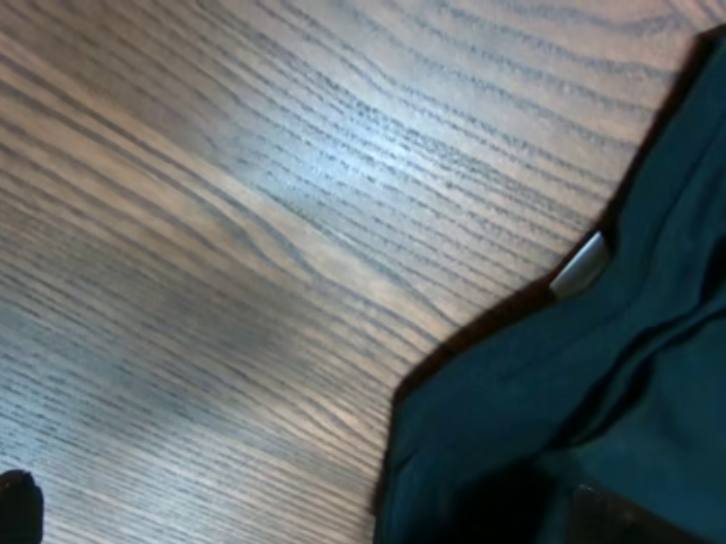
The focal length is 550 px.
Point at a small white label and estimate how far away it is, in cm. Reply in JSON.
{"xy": [582, 264], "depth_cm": 20.2}
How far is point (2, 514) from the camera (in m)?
0.084
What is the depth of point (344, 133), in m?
0.173
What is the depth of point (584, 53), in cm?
18.0
